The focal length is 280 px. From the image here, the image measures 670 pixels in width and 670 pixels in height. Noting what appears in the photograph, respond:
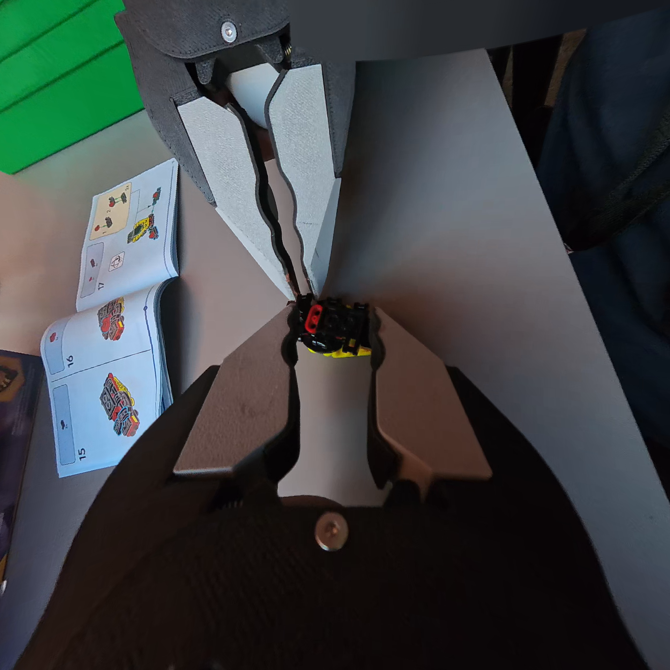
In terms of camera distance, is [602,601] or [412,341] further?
[412,341]

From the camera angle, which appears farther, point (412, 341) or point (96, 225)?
point (96, 225)

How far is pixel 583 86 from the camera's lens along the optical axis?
0.543 ft

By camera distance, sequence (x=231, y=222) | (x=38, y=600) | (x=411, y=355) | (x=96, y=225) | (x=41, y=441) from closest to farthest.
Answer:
(x=411, y=355), (x=231, y=222), (x=38, y=600), (x=41, y=441), (x=96, y=225)

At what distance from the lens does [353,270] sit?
17.9 centimetres

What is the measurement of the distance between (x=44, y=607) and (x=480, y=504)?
0.272m

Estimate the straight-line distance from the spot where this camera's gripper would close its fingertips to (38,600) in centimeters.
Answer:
25.8

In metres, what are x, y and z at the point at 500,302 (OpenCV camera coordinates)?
(0.087, -0.017, 0.148)

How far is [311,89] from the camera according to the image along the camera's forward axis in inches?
4.59

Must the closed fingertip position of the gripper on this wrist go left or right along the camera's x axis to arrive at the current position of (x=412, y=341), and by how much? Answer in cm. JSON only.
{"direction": "right", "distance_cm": 3.0}

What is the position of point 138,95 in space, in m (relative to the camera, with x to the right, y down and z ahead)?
(-0.206, -0.251, 0.295)

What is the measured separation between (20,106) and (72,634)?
18.29 inches

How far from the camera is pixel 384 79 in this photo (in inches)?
8.57

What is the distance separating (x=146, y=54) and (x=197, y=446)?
6.04 inches

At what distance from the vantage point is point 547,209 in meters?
0.154

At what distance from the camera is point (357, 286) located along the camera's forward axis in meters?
0.175

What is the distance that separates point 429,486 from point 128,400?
0.200 metres

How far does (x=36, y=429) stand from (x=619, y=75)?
0.431 metres

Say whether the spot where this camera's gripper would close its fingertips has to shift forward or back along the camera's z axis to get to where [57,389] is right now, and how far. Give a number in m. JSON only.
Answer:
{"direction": "forward", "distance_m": 0.051}

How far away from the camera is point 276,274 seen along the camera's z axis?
0.506ft

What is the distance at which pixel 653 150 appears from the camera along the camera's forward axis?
12.7cm

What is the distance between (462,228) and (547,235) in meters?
0.043

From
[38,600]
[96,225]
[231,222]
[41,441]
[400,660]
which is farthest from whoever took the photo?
[96,225]

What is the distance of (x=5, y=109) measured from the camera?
0.286m

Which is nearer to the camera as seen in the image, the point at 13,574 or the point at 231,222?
the point at 231,222

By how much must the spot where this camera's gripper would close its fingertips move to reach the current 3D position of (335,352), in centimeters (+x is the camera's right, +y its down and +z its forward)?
(0.1, 2.5, 0.5)

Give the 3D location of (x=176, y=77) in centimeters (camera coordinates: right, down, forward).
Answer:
(-6.5, -10.7, 11.6)
